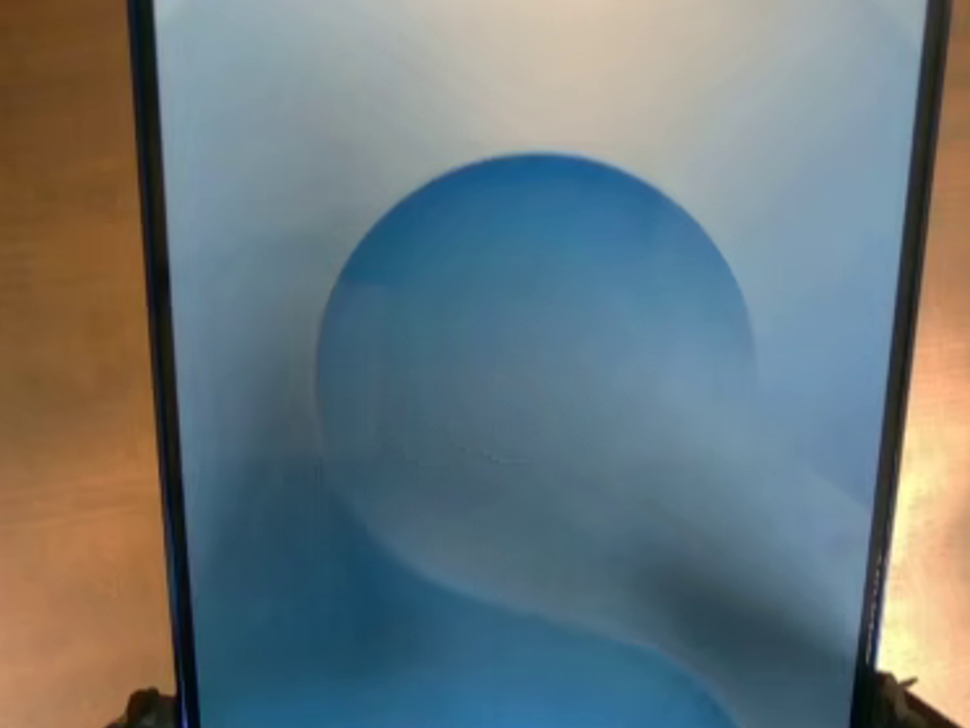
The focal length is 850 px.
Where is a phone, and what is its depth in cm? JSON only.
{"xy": [537, 193], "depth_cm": 8.2}
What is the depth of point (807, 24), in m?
0.081
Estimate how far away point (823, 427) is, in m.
0.088
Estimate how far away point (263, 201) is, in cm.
7.8
